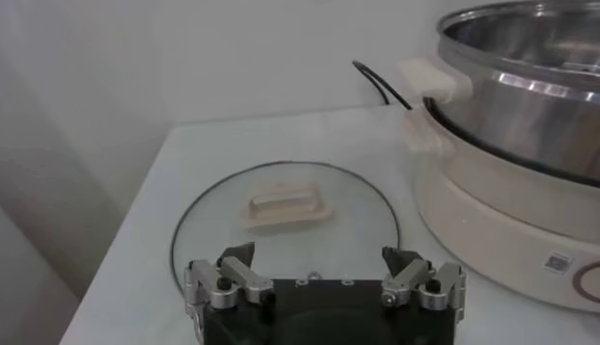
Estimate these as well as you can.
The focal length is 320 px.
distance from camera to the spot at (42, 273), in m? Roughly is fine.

The spot at (42, 273) sits about 0.60 m away.

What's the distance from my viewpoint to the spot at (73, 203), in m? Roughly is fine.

Estimated at 0.71 m.

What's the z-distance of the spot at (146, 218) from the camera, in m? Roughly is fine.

0.43 m.

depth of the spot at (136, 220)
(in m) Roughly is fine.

The depth is 0.43 m.

